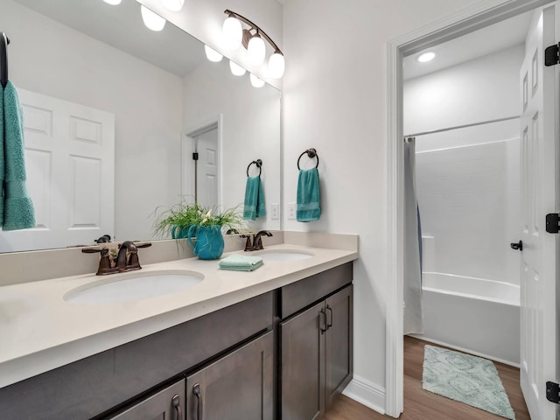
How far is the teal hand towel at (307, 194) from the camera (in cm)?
167.6
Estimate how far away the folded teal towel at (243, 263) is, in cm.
104.8
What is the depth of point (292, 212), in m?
1.88
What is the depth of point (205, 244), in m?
1.24
